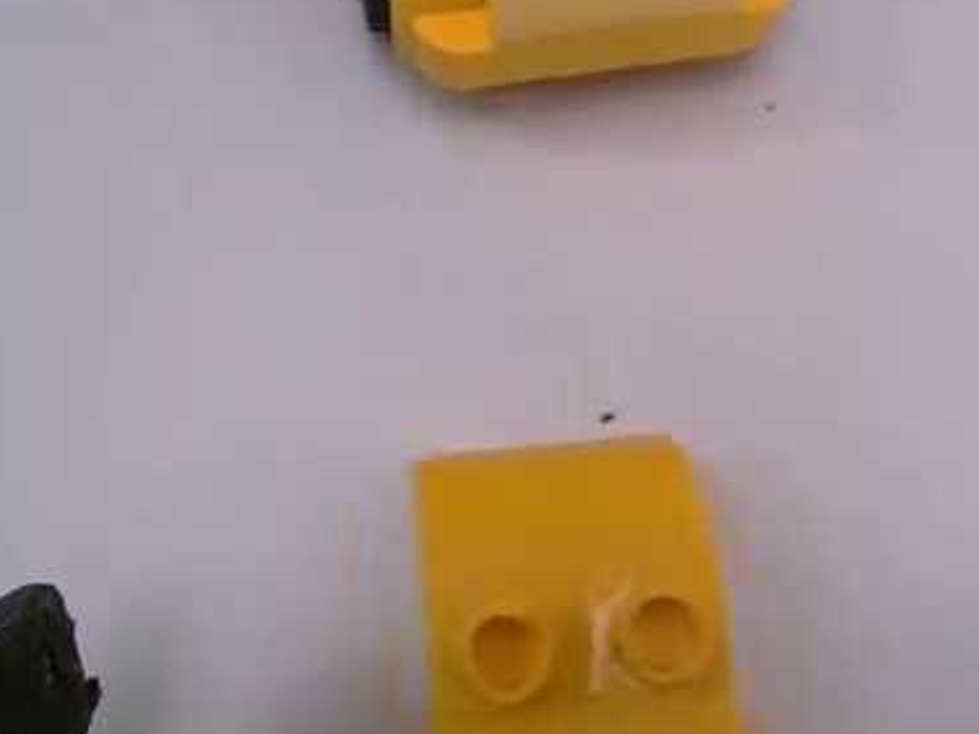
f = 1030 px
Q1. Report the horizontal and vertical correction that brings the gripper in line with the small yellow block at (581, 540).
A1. 0 mm to the right; 2 mm up

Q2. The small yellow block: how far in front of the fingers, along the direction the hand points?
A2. 11 mm

